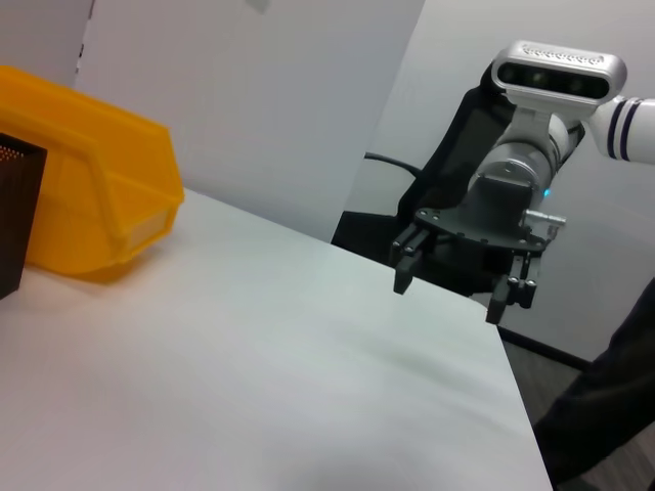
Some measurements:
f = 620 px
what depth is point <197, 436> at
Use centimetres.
38.1 centimetres.
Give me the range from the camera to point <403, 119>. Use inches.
98.8 inches.
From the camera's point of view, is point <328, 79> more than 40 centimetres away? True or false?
True.
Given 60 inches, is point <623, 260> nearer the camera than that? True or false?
False.
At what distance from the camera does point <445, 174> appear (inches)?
90.6 inches.
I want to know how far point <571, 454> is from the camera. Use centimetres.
144.0 centimetres.
